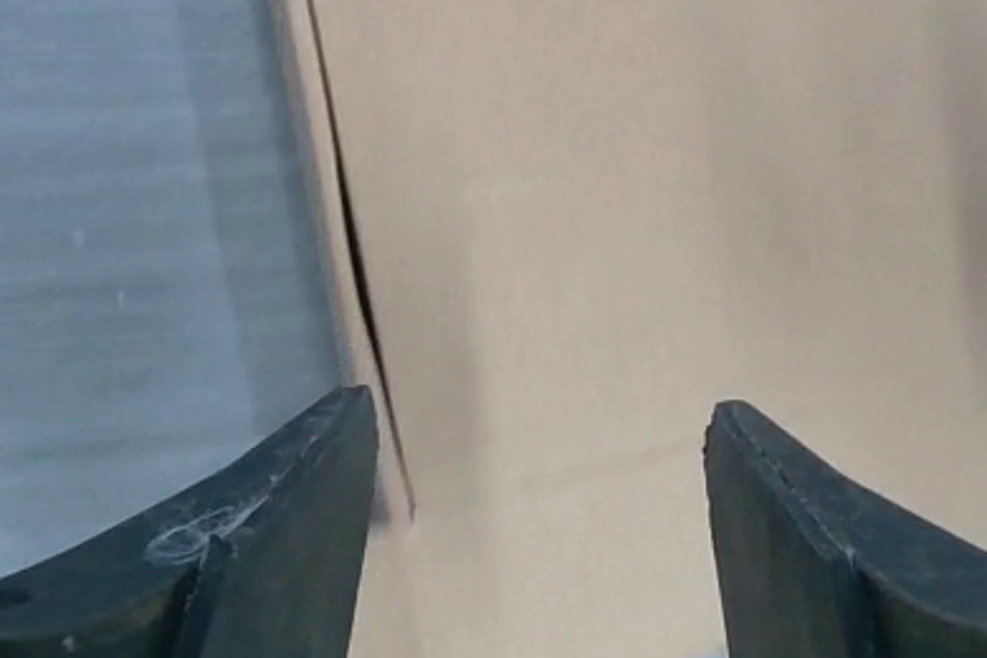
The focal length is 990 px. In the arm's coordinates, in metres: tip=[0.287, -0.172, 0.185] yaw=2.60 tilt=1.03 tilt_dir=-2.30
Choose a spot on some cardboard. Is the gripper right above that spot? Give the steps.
Cardboard: pixel (692, 120)
Spot straight below the gripper: (401, 403)
Offset right in the picture ≈ 0.082 m
Offset up in the picture ≈ 0.082 m
Picture right, in the arm's axes = (cos(yaw), sin(yaw)) = (cos(2.60), sin(2.60)) = (-0.857, 0.516)
Picture up, in the arm's axes = (-sin(yaw), cos(yaw)) = (-0.516, -0.857)
Move = offset right · picture right + offset up · picture up = 0.082 · (-0.857, 0.516) + 0.082 · (-0.516, -0.857) = (-0.113, -0.028) m
Goal = tip + move = (0.287, -0.172) + (-0.113, -0.028) = (0.174, -0.200) m
Length of the move = √((-0.113)² + (-0.028)²) = 0.116 m
Lined up (within 0.02 m)? 0.116 ≥ 0.02, so no
